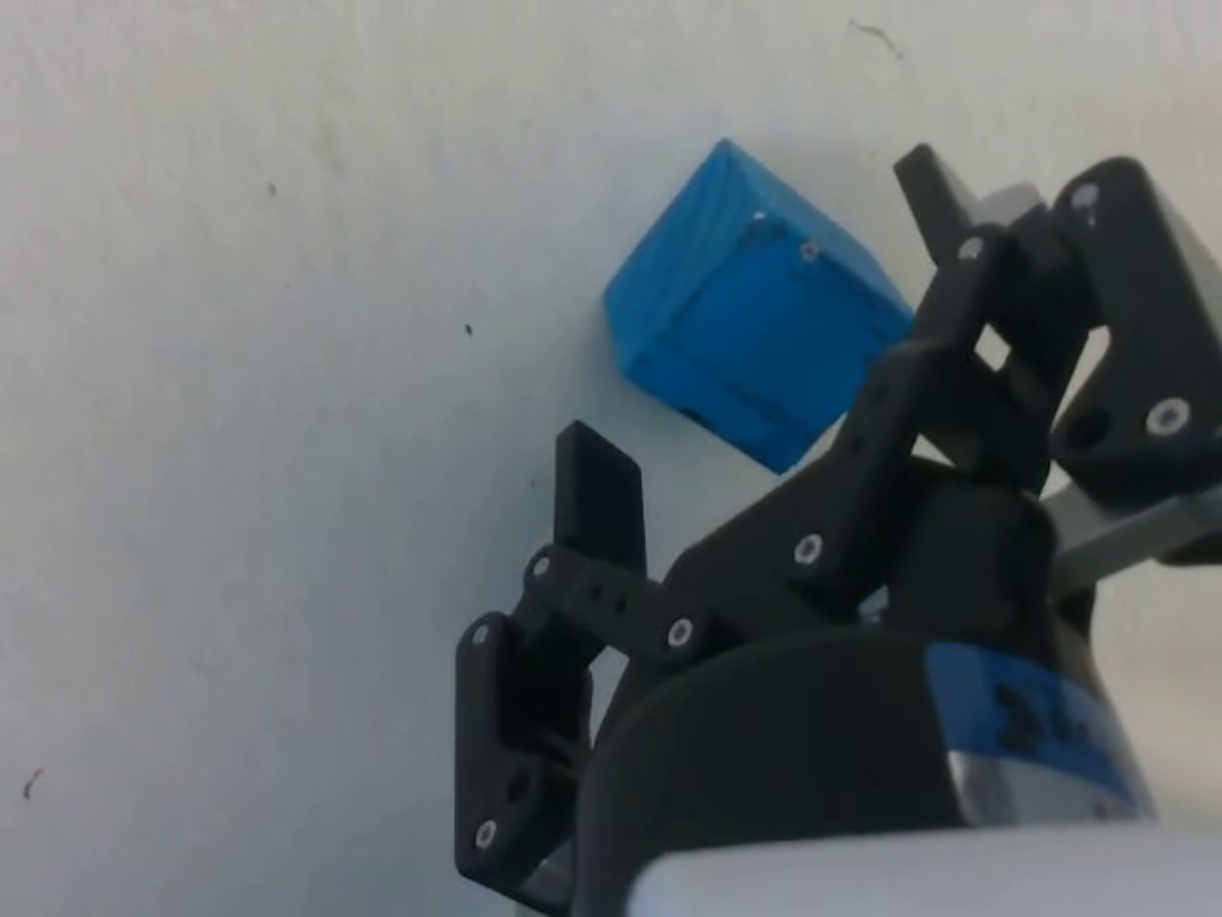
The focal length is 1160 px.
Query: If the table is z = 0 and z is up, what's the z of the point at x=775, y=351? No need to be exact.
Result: Its height is 2 in.
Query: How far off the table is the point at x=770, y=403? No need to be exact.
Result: Its height is 2 in.
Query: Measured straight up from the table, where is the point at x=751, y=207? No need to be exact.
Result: It's 2 in up.
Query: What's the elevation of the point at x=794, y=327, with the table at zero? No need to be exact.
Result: Its height is 2 in.
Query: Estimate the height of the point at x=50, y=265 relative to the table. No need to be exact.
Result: It's 0 in up.
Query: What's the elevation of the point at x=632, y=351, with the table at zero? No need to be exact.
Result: It's 2 in up.
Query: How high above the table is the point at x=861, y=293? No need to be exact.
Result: Its height is 2 in.
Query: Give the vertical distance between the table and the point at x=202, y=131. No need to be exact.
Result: It's 0 in up.
